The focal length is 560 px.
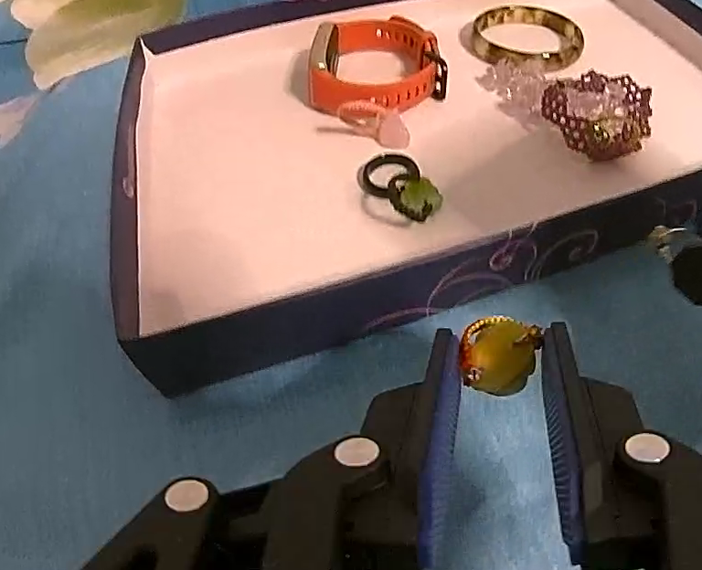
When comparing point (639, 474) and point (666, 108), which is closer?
point (639, 474)

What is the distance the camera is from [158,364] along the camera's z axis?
15.4 cm

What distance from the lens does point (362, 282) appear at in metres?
0.152

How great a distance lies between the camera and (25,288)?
0.200 metres

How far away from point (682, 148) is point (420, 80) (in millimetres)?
122

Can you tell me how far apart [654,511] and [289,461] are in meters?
0.107

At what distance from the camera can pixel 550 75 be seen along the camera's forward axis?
0.251 m

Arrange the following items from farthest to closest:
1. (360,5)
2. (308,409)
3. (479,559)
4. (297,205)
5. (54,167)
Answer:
(360,5) → (54,167) → (297,205) → (308,409) → (479,559)

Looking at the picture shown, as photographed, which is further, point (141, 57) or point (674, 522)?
point (141, 57)

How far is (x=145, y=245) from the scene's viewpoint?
204 mm

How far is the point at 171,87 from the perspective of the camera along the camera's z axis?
0.272 meters

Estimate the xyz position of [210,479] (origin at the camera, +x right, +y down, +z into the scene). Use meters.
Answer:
(-0.043, 0.056, 0.153)

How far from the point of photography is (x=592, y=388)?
3.68 inches

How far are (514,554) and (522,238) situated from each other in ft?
0.296

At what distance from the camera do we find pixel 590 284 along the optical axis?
0.177m

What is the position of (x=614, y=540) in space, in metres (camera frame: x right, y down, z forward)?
(0.033, 0.037, 0.066)

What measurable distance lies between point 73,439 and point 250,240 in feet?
0.314

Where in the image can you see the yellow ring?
(497, 363)
